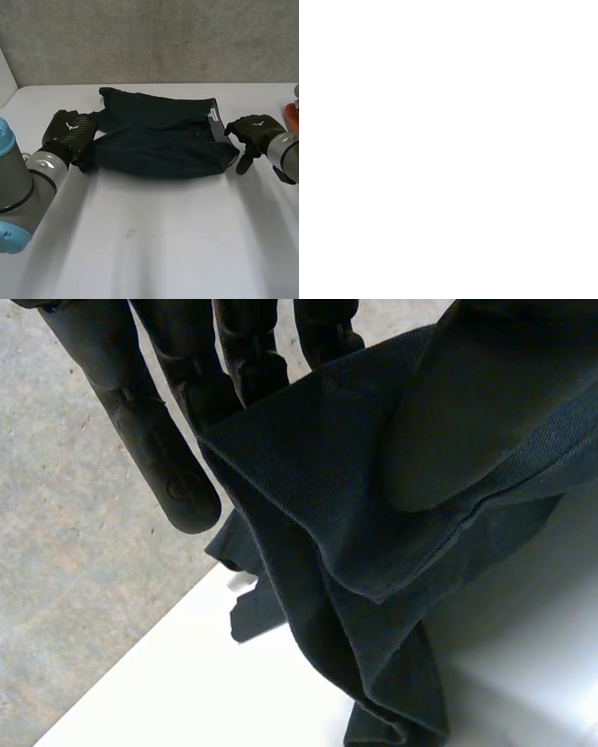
Query: What's the camera's distance to the spot at pixel (151, 639)?
Result: About 23.8 inches
Query: For this image, determine the depth of the spot at pixel (413, 313).
Result: About 28.9 inches
Query: does the spot at pixel (10, 653) sit further than 40 inches away from the lens
Answer yes or no.
Result: No
Query: At what distance from the camera does the spot at pixel (86, 565) appear?
Result: About 23.3 inches
Query: Quick one: depth of the spot at pixel (24, 652)?
Result: About 22.7 inches
Query: Can you tell how far the spot at pixel (79, 380) is from the camera?
Result: About 22.1 inches
Query: At what distance from the camera does the spot at pixel (10, 395) appear?
Result: About 21.1 inches
